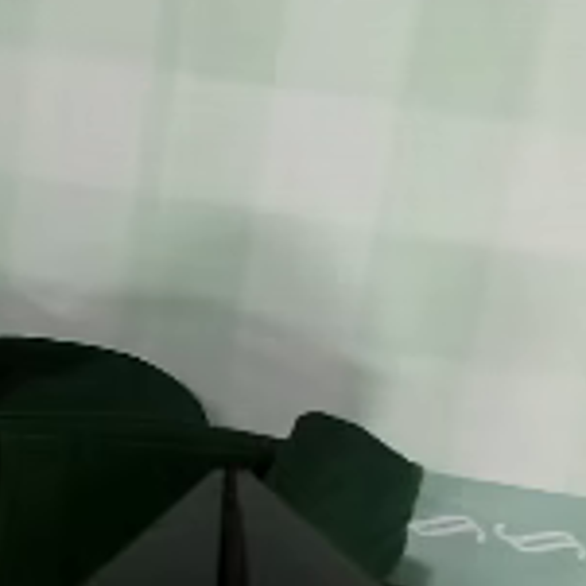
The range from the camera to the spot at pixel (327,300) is 31cm.
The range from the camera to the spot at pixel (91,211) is 31cm.
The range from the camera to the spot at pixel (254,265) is 31cm.
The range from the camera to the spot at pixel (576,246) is 31cm.
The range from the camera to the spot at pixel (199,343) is 32cm.
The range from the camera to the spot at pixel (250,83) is 30cm.
